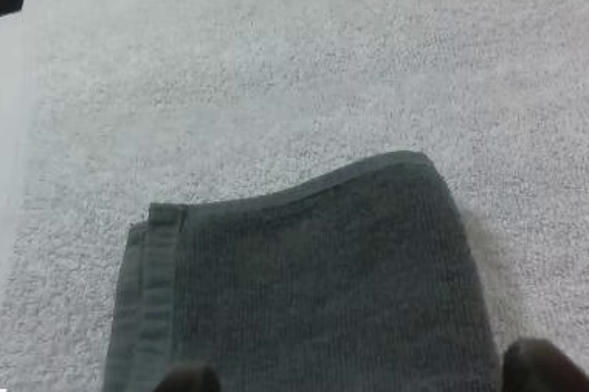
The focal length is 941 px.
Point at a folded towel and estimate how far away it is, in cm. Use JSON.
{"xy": [302, 324], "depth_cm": 33.5}
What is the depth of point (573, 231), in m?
0.370
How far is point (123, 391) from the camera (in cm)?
34.5
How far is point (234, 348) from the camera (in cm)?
33.7
